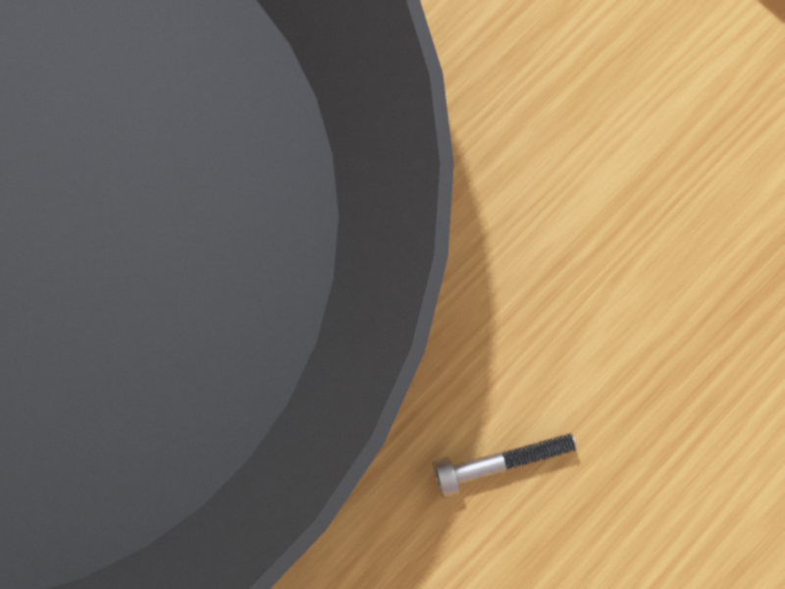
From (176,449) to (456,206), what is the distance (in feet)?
0.303

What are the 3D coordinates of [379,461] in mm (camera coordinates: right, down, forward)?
(-3, 41, 277)

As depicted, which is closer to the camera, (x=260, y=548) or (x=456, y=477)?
(x=260, y=548)

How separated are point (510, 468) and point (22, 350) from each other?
4.85 inches

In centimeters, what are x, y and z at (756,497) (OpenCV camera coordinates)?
(8.8, 4.9, 27.5)

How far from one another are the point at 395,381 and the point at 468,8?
0.379 ft

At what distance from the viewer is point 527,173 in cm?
29.1

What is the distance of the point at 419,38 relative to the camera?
0.250 metres

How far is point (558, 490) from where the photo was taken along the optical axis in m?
0.275

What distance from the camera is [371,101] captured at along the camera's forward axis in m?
0.270

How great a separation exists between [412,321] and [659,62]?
11.0 centimetres

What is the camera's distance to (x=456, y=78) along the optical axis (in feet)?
0.972

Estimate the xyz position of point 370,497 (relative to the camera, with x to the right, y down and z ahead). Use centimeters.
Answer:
(-0.5, 4.9, 27.5)

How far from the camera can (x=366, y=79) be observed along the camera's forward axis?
0.886 ft

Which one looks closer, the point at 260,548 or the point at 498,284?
the point at 260,548

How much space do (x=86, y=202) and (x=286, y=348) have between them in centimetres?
6.3

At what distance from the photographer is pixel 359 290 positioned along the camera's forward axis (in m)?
0.267

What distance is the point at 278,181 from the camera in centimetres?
28.7

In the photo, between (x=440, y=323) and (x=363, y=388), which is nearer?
(x=363, y=388)

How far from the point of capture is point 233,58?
0.293 m

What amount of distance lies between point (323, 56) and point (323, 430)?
0.095m
